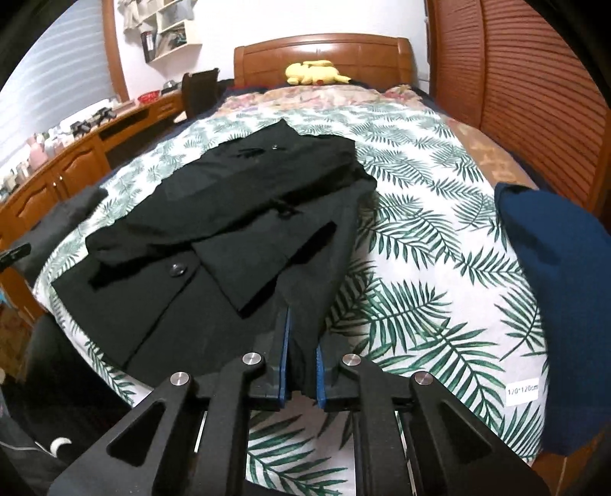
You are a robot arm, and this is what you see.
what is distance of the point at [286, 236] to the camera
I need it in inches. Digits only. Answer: 10.0
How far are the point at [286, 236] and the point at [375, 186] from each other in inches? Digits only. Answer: 7.3
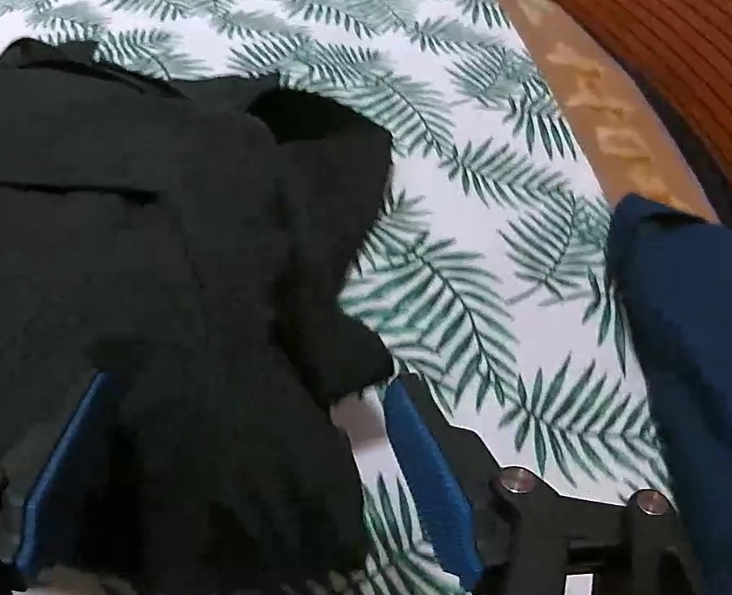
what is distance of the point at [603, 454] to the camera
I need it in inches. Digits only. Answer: 8.8
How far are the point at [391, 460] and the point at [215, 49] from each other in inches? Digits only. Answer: 14.9
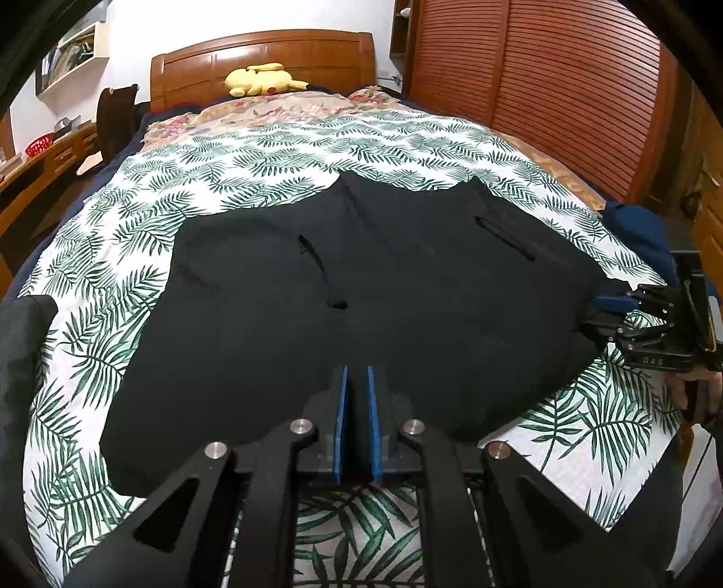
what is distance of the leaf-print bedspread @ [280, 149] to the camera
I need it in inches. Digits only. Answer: 21.9
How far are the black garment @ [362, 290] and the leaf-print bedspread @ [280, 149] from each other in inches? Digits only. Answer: 20.9
